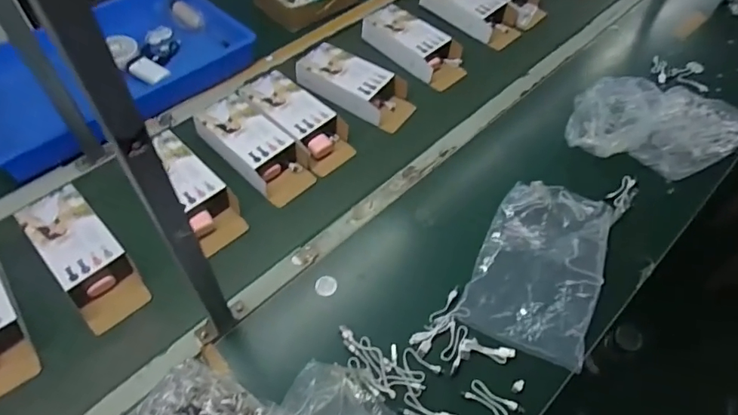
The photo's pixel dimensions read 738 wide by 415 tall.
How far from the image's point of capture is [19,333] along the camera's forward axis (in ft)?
2.37

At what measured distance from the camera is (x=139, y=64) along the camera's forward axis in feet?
3.35

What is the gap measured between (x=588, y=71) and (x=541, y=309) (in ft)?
2.95

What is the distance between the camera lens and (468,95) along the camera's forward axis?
3.539ft

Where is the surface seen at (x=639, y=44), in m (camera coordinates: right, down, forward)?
(0.738, -0.444, 1.358)

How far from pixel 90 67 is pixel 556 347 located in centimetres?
66.6

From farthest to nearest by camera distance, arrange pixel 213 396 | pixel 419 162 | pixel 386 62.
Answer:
pixel 386 62 > pixel 419 162 > pixel 213 396

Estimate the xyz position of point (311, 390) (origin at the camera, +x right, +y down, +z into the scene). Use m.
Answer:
(-0.076, 0.242, 0.659)

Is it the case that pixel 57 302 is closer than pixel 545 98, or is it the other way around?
pixel 57 302

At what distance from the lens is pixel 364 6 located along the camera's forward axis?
1187 mm

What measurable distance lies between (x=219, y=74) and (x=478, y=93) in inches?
21.46

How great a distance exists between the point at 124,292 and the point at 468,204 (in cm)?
94.3

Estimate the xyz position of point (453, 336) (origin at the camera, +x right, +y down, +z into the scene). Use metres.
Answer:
(0.124, 0.191, 0.736)

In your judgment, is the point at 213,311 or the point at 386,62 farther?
the point at 386,62

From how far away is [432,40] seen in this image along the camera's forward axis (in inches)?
41.04

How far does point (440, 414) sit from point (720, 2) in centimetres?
120.6

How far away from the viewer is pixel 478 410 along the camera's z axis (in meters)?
0.68

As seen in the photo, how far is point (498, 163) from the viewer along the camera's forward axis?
1.42m

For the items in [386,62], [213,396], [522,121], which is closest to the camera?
[213,396]

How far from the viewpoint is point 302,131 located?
912 millimetres

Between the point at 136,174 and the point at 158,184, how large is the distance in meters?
0.03

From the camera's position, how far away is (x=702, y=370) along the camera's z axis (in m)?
1.29

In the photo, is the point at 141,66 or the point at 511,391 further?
the point at 141,66
